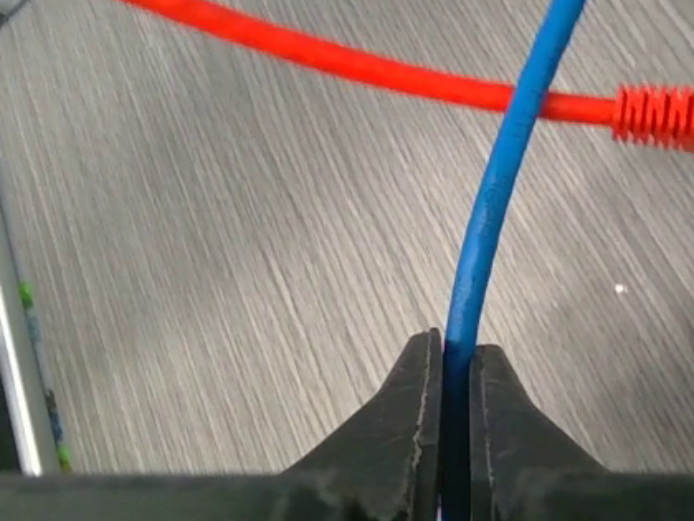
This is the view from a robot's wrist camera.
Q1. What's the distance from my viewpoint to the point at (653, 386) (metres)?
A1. 0.172

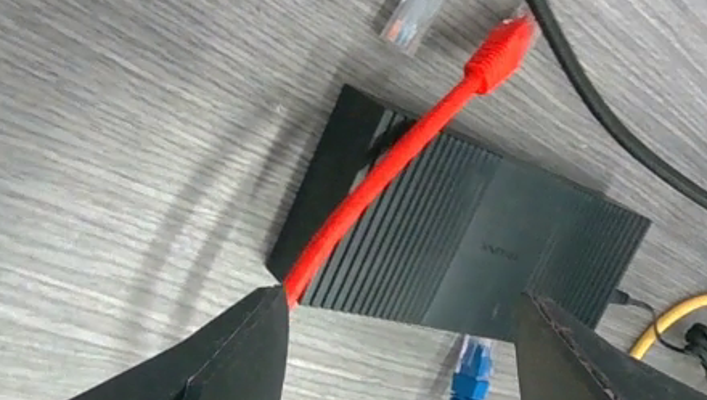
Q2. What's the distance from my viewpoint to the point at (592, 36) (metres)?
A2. 0.260

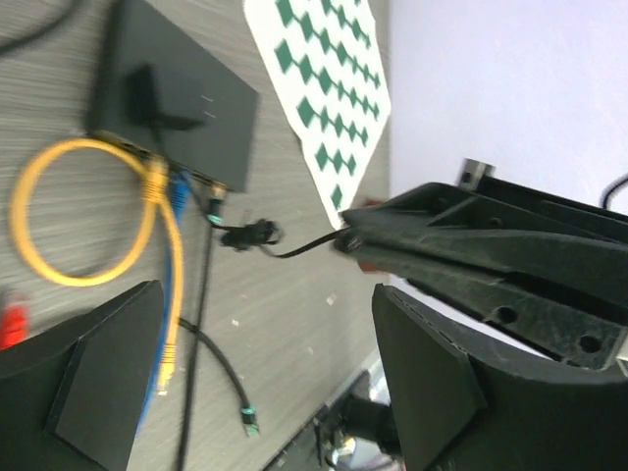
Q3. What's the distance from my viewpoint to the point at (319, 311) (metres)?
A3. 0.606

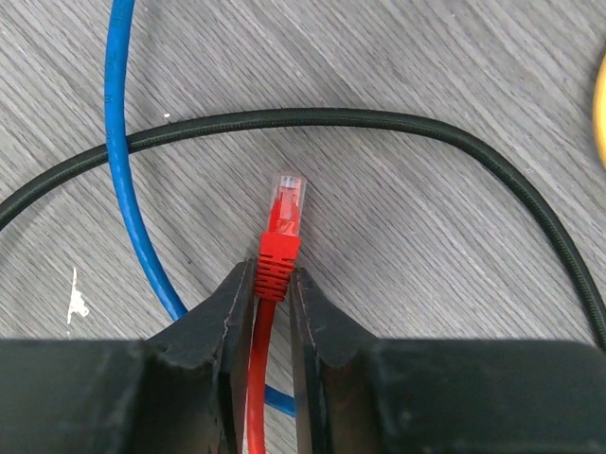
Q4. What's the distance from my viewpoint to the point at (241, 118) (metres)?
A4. 0.135

